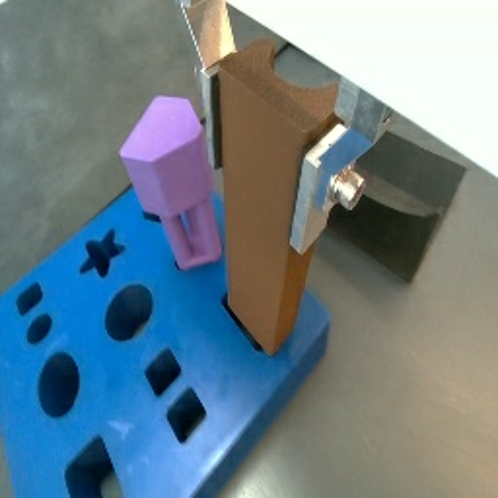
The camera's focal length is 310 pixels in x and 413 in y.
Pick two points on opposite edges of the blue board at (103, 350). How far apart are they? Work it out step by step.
Actual size ≈ 24.8 cm
Edge pixels: (16, 284), (244, 457)
Apparent size = √((244 - 16)² + (457 - 284)²) = 286 px
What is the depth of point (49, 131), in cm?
36.6
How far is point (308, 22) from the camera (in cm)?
8.3
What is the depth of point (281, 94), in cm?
11.6
